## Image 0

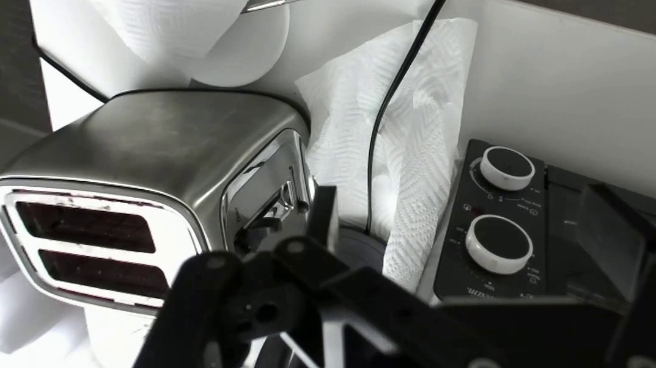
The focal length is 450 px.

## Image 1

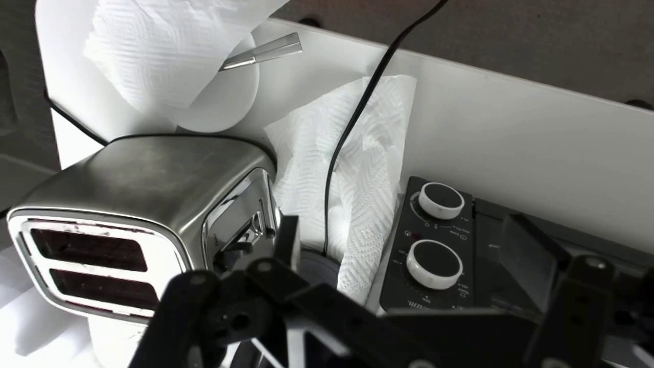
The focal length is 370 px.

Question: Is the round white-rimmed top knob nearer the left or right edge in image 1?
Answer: right

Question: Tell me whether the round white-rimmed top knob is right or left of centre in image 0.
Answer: right

